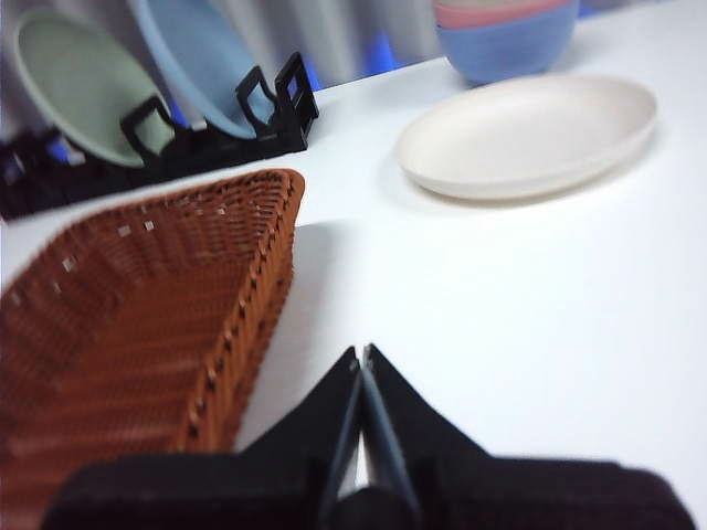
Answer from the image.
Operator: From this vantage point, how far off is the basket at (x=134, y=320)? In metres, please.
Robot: It's about 0.364 m away.
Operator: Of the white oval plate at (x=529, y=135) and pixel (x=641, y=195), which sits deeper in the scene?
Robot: Probably the white oval plate at (x=529, y=135).
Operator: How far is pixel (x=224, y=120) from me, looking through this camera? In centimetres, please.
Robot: It's roughly 54.0 cm from the lens.
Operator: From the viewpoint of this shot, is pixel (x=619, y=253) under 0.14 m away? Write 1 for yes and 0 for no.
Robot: 0
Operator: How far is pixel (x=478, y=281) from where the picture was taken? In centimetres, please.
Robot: Approximately 30.6 cm.
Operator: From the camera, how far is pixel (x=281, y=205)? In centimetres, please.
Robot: Looks like 31.4 cm.
